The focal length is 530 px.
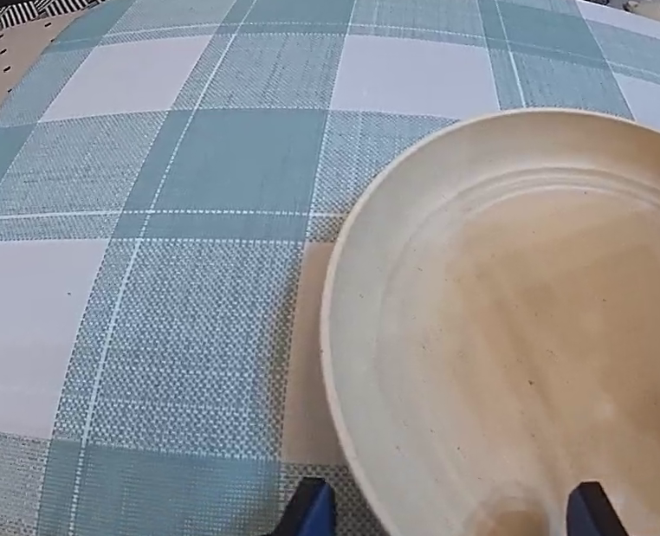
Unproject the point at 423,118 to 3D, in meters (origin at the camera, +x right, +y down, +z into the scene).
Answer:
(0.038, -0.066, 0.224)

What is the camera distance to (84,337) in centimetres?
16.2

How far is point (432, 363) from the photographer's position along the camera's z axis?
0.145 m

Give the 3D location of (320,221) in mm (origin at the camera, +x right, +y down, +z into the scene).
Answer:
(-3, -16, 187)

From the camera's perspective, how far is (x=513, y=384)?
5.61 inches

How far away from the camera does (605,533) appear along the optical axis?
0.258 feet

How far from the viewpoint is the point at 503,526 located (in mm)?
118

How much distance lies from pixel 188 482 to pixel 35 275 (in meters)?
0.102

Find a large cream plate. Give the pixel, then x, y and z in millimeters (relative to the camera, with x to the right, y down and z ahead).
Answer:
[604,374], at (82, 31, 142)

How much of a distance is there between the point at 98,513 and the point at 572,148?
195mm

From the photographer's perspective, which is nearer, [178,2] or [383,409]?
[383,409]

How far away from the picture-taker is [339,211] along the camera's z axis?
190 mm

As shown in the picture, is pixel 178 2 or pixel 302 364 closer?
pixel 302 364

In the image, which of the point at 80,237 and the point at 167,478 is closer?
the point at 167,478

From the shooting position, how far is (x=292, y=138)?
0.708 ft

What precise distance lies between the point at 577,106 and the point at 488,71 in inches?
1.89

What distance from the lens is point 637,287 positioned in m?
0.159

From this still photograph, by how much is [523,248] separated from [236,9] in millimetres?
238
